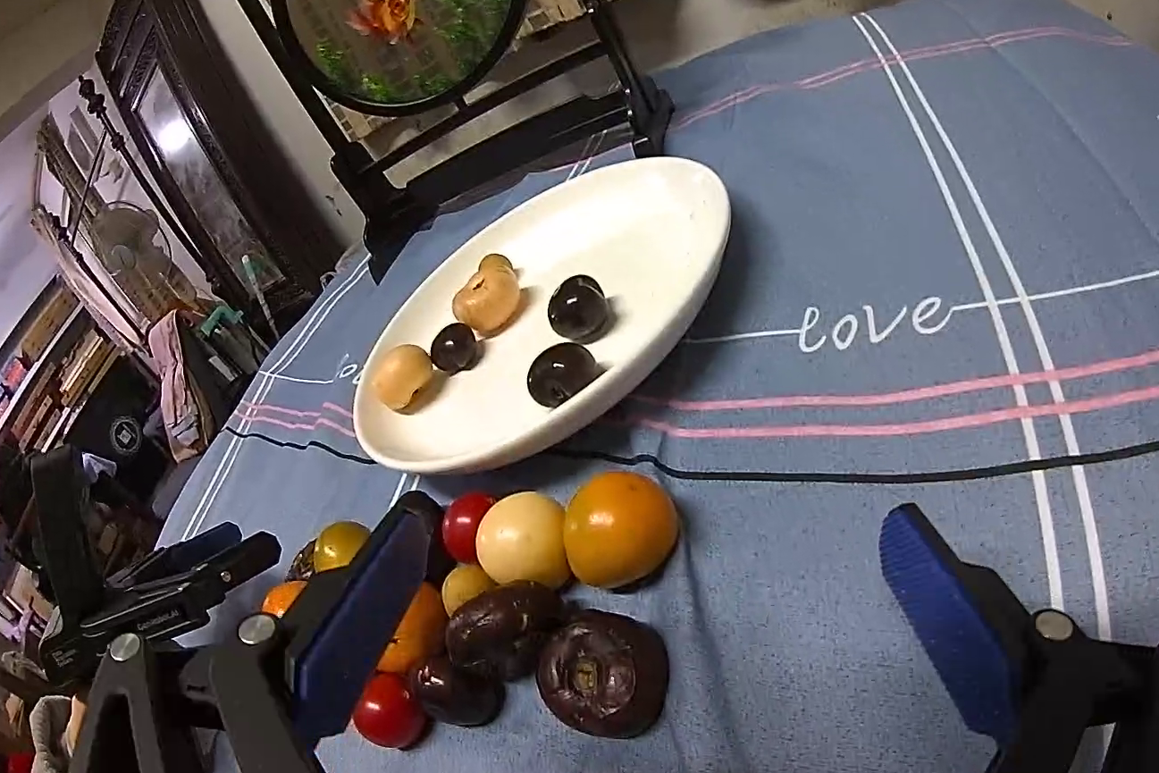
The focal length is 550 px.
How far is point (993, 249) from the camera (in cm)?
20.3
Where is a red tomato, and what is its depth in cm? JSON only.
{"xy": [388, 717], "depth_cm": 15.3}
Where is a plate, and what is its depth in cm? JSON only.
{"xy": [642, 224], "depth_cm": 34.3}
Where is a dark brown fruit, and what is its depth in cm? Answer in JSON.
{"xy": [601, 672], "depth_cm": 14.6}
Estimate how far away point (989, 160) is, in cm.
24.2
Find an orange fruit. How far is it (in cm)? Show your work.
Pixel: (621, 519)
Edges: (563, 530), (677, 530)
Size in the image = 677 - 563 = 114 px
Actual size: about 3.8 cm
Distance = focal length * actual size / size in the image = 550 * 3.8 / 114 = 18.3 cm
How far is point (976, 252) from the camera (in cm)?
20.8
